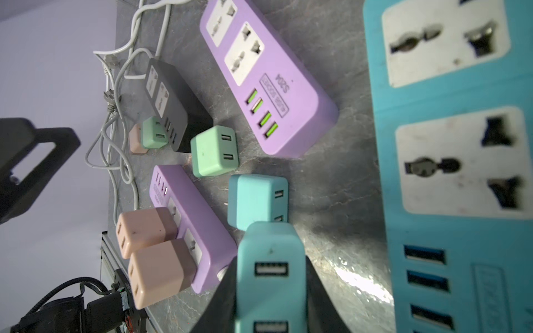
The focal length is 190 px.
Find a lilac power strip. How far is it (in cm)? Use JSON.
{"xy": [175, 193], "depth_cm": 21.7}
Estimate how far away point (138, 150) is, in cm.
34.3
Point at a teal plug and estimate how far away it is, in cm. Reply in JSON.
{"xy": [258, 193], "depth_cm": 13.6}
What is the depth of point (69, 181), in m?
0.56
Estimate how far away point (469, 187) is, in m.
0.07
